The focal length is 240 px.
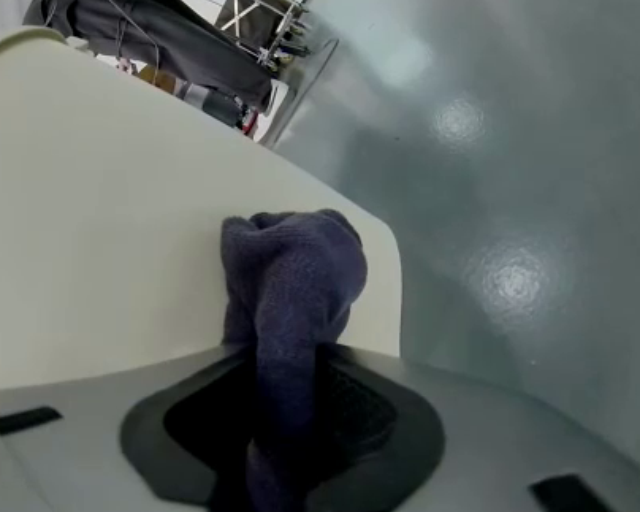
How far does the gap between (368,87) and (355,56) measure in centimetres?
20.7

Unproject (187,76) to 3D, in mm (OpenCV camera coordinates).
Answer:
(-513, -712, 701)

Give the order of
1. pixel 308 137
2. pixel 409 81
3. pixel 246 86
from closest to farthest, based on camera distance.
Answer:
pixel 409 81, pixel 308 137, pixel 246 86

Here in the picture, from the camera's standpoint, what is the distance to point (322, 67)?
0.70 metres

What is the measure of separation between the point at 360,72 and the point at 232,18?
2.13 meters

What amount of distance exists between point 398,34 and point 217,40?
76.3 centimetres

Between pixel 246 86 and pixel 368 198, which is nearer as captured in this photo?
pixel 368 198

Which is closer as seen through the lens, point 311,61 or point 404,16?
point 404,16

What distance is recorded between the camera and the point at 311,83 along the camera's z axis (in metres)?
0.74

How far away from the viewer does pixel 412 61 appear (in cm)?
31.0

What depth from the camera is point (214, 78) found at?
2.371ft

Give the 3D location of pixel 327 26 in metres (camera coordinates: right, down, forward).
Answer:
(0.078, -1.120, 0.874)

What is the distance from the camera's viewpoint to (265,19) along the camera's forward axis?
1471 millimetres

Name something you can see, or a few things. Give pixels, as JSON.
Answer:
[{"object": "folded wad", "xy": [290, 276]}, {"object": "cloth", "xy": [281, 374]}]

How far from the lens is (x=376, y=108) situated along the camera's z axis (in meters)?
0.36

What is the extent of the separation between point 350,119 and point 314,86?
1.371 feet

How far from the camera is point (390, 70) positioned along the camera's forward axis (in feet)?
1.17

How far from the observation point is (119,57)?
0.54 m
